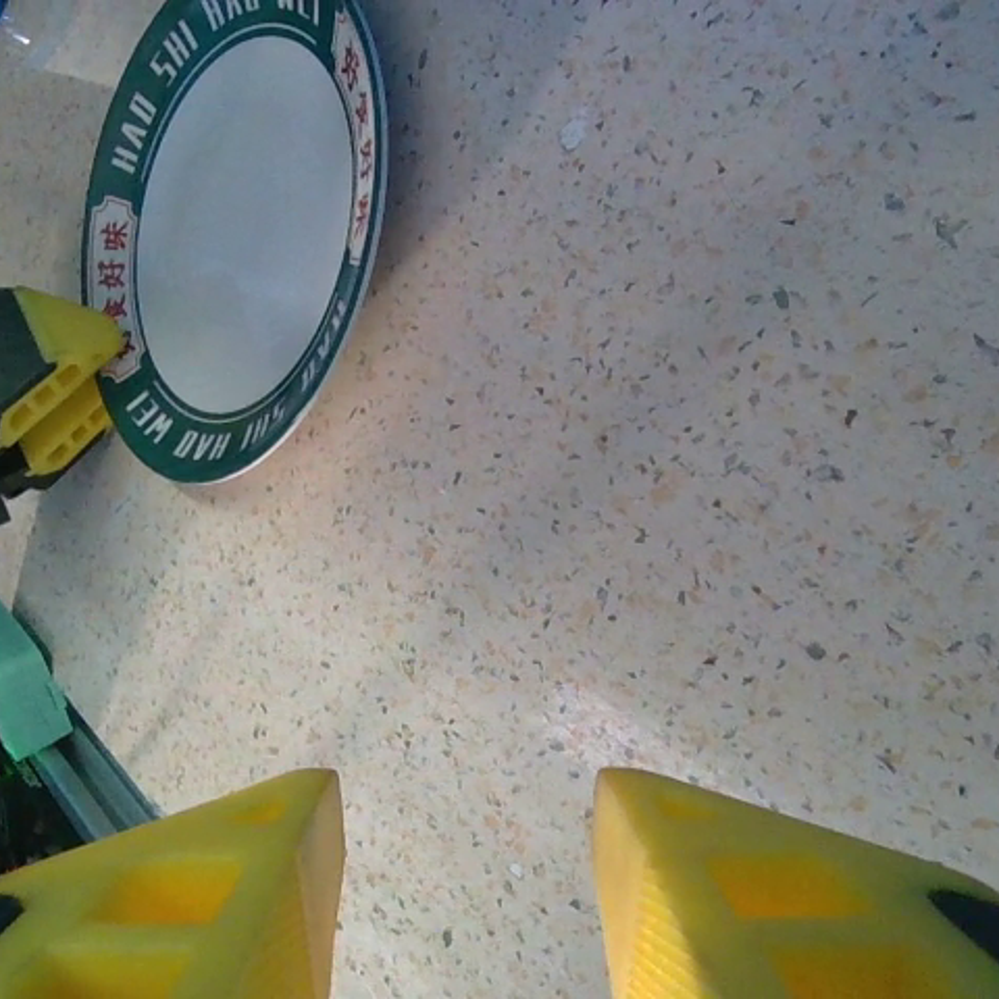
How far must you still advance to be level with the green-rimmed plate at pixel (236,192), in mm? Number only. 243
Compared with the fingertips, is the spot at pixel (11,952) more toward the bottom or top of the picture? bottom
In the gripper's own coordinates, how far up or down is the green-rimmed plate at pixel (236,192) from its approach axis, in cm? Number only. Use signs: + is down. -4
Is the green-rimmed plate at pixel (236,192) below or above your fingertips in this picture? above
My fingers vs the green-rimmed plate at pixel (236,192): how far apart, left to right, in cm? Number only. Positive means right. -8
